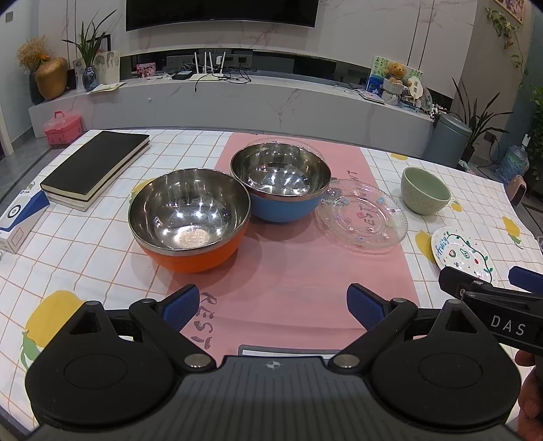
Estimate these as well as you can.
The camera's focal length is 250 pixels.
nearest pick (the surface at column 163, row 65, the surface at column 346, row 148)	surface at column 346, row 148
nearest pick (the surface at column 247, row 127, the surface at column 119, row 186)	surface at column 119, row 186
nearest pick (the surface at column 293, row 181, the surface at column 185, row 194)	surface at column 185, row 194
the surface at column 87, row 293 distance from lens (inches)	9.1
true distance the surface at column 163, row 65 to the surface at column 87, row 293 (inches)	69.1
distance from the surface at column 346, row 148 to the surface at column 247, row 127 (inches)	42.4
